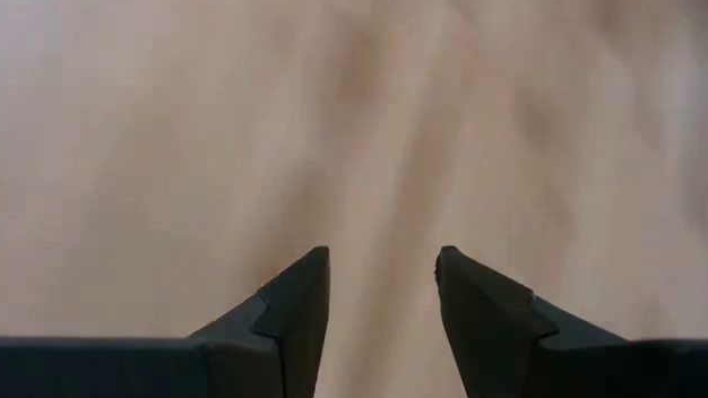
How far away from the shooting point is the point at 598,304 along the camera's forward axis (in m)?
0.25

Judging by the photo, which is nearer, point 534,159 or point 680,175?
point 534,159

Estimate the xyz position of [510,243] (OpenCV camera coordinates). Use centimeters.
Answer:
(10.2, 2.9, 23.7)

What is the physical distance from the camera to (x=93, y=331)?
0.16 metres

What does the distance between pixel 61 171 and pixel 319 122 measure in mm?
126

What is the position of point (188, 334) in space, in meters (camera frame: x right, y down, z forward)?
(-0.079, 0.065, 0.173)

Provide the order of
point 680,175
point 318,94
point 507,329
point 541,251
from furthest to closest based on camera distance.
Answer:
point 680,175
point 541,251
point 318,94
point 507,329

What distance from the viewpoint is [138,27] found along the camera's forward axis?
186mm

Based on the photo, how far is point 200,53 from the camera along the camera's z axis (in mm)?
194

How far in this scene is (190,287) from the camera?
17.7cm

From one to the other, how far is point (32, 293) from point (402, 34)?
0.780 feet

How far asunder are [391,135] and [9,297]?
20.0cm

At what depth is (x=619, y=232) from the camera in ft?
0.88

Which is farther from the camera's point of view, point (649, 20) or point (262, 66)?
point (649, 20)

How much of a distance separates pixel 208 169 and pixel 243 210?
2.8 centimetres

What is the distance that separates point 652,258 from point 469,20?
8.81 inches

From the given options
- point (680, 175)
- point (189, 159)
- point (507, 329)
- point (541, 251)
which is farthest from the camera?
point (680, 175)

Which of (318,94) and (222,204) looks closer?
(222,204)

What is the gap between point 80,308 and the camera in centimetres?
16.2

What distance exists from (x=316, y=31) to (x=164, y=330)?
0.18 meters

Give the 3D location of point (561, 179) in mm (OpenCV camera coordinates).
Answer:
(147, -14, 258)

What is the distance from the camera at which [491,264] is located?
230 mm

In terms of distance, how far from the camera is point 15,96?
0.17 metres
